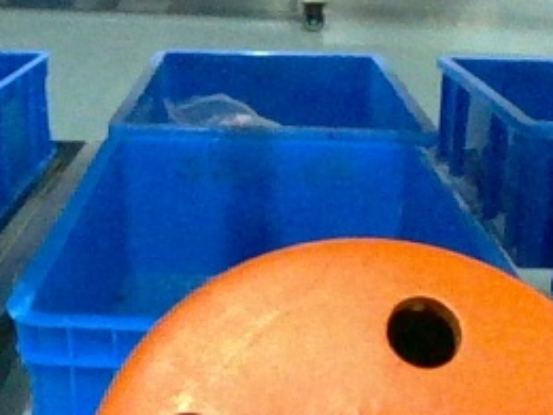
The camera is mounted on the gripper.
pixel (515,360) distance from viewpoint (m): 0.071
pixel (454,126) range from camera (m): 1.231
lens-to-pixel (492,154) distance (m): 1.049
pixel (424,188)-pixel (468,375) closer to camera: pixel (468,375)
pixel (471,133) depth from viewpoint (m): 1.159
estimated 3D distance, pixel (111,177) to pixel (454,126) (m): 0.595
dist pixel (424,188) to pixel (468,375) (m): 0.758
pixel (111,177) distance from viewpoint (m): 0.805
